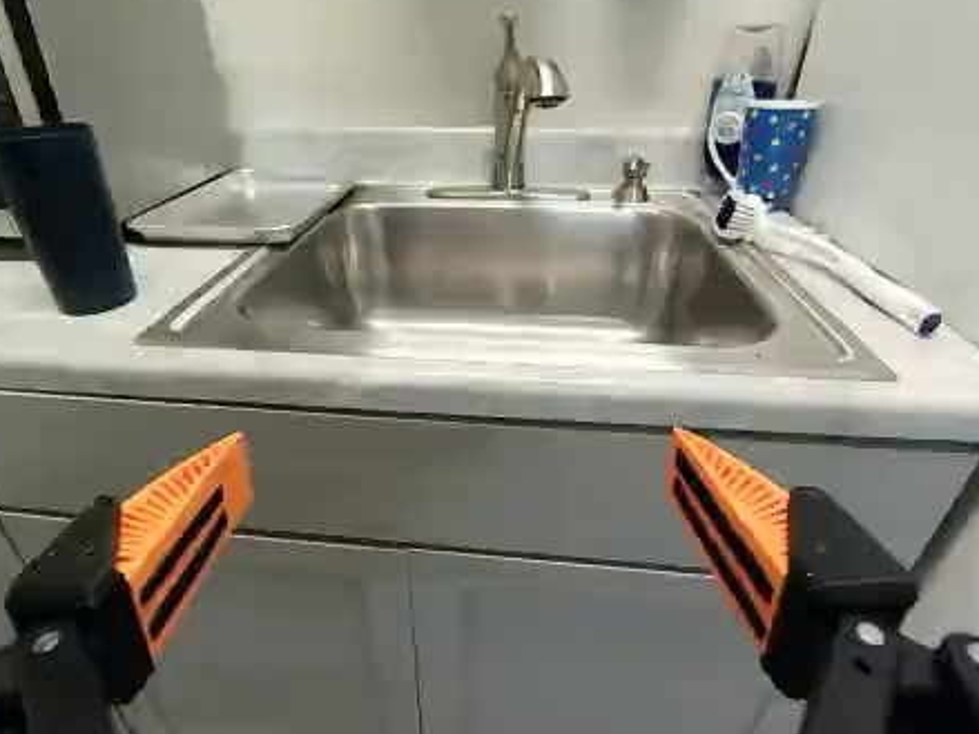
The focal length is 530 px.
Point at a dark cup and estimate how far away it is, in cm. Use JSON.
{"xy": [47, 166], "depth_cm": 44.9}
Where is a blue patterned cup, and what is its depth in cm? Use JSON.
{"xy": [777, 139], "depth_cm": 70.8}
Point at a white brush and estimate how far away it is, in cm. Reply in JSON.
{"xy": [741, 217], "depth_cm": 63.8}
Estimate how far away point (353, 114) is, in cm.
93.3
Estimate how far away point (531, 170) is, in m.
0.92
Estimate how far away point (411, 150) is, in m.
0.93
